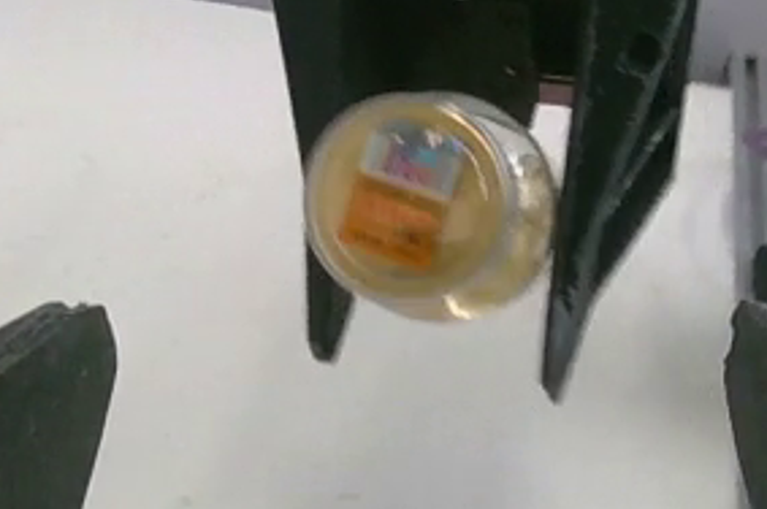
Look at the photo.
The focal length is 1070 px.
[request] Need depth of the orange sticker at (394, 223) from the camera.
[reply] Approximately 197 millimetres.
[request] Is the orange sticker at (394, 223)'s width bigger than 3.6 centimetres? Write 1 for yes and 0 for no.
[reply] 0
